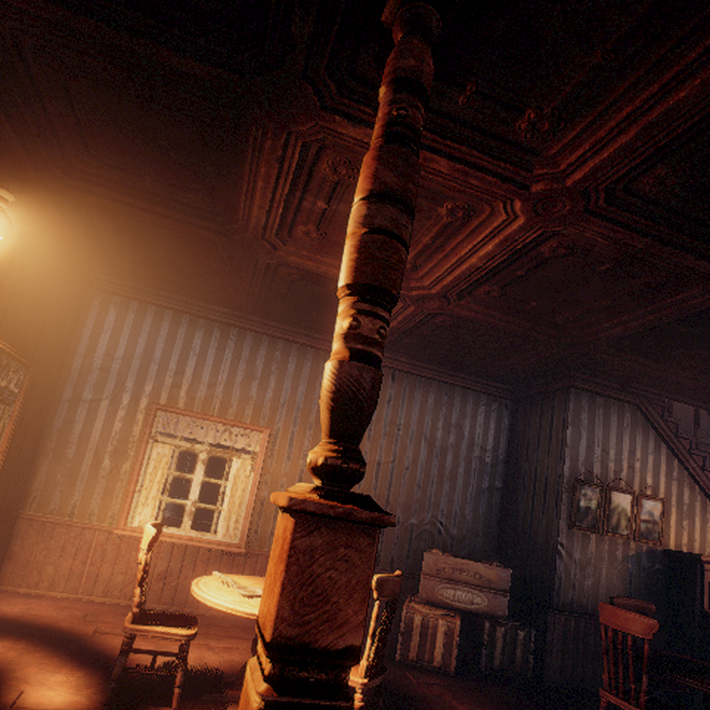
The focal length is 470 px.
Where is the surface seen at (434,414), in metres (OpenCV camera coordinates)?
(1.22, 0.93, 7.27)

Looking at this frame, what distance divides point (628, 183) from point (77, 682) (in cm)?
521

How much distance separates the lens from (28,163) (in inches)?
151

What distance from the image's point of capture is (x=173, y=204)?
170 inches

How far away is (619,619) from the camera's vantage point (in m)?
3.85

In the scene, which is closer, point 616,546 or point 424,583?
point 424,583

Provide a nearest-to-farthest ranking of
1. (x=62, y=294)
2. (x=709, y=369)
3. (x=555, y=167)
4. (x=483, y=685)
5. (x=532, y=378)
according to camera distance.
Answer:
1. (x=555, y=167)
2. (x=483, y=685)
3. (x=62, y=294)
4. (x=709, y=369)
5. (x=532, y=378)

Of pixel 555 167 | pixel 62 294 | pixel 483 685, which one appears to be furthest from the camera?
pixel 62 294

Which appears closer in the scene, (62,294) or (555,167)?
(555,167)

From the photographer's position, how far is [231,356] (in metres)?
6.53

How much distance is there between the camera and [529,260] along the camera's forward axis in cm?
421

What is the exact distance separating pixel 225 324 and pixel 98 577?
3556 mm

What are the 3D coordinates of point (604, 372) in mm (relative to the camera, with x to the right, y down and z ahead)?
(3308, 262, 6395)

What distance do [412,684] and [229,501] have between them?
3.03 meters

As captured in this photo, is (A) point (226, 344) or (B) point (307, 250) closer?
(B) point (307, 250)

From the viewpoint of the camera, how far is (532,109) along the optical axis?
2.81 metres

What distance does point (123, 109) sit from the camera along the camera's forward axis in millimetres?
3334

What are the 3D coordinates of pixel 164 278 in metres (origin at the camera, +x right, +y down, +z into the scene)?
(-2.39, -0.94, 5.95)

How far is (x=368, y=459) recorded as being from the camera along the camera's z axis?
6764mm

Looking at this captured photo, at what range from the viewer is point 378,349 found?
172 centimetres

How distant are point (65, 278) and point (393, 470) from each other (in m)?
4.84

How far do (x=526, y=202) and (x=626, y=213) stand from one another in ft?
2.23

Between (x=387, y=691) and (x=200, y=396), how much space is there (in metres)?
4.11
